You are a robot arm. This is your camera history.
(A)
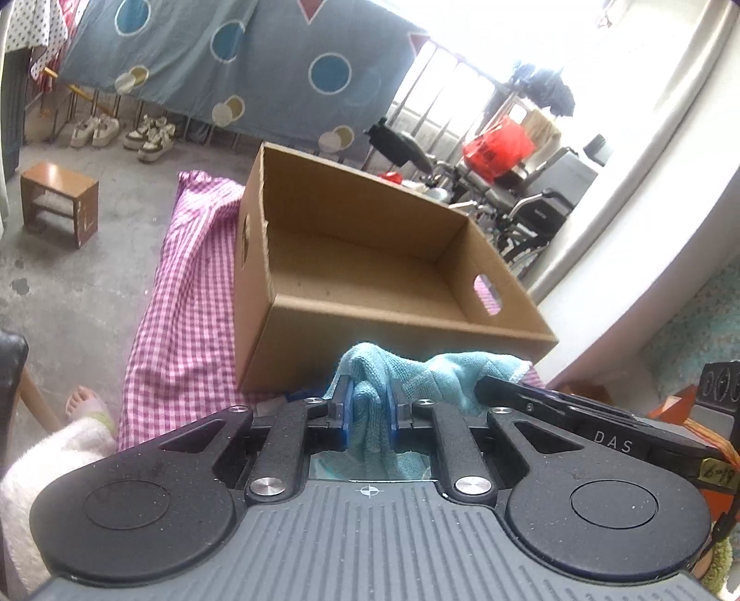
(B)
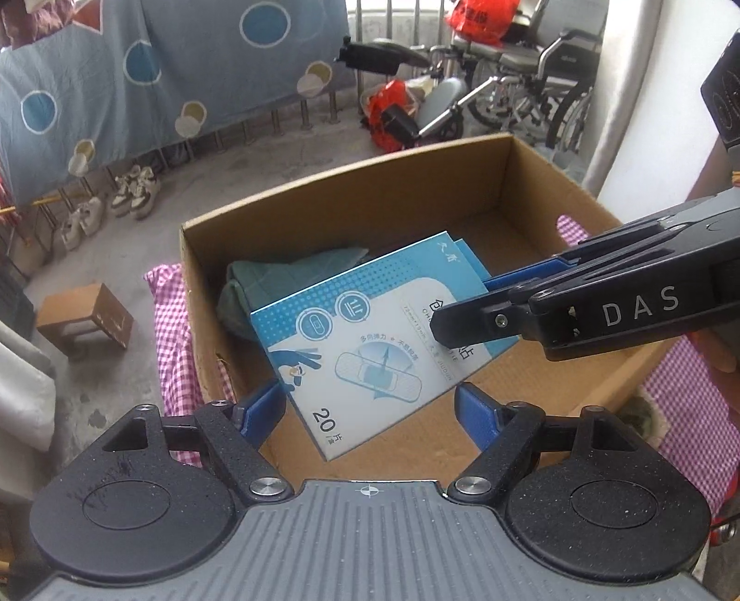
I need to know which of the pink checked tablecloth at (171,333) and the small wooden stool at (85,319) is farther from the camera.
the small wooden stool
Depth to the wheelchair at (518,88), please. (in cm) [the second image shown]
~89.3 centimetres
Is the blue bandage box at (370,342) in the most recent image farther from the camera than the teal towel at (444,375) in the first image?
nope
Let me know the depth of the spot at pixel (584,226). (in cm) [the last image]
~31.6 centimetres
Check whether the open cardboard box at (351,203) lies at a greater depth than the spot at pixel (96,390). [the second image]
nope
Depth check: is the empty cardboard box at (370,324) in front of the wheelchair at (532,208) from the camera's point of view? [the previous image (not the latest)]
yep
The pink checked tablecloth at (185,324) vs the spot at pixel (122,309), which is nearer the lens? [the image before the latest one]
the pink checked tablecloth at (185,324)
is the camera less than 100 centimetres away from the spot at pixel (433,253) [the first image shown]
yep
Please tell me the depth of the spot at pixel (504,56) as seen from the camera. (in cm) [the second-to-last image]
~156.2 centimetres
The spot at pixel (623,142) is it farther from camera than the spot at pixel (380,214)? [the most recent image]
yep
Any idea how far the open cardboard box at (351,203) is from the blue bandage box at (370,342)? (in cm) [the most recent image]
~21.7 centimetres
